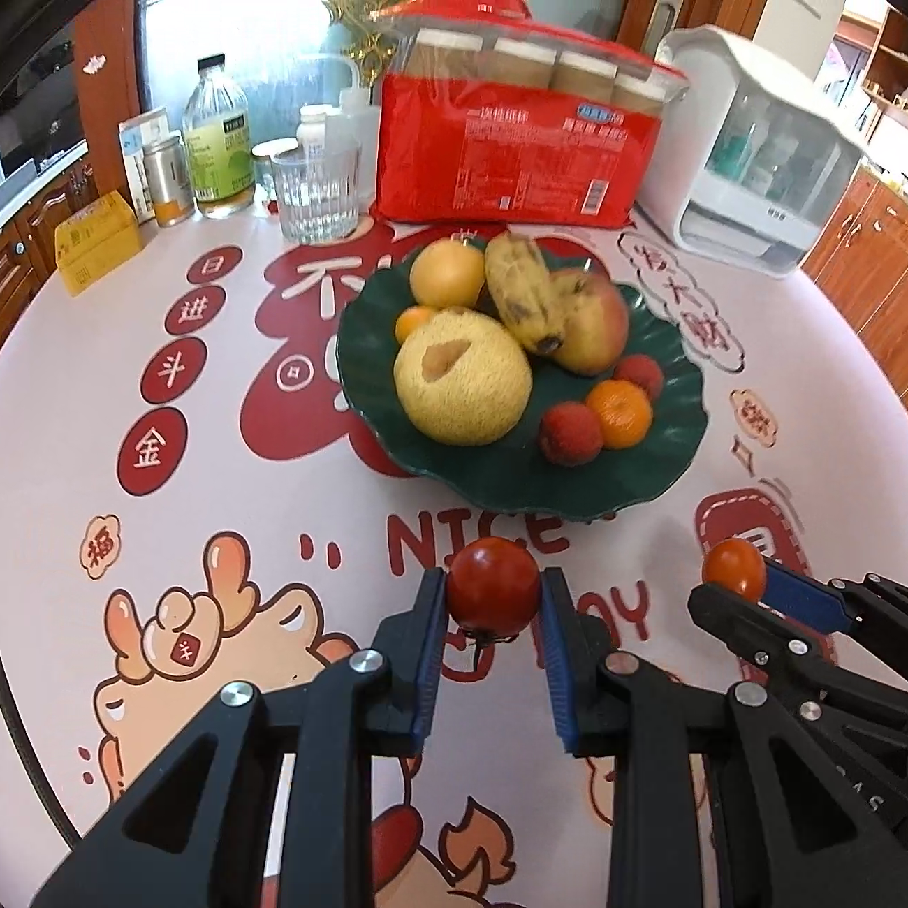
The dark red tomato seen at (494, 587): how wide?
2.4 centimeters
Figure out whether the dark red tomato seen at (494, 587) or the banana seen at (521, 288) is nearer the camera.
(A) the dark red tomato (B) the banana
A
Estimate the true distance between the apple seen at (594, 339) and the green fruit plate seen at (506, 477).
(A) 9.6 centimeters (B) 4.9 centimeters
A
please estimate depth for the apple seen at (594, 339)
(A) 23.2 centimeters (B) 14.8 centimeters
A
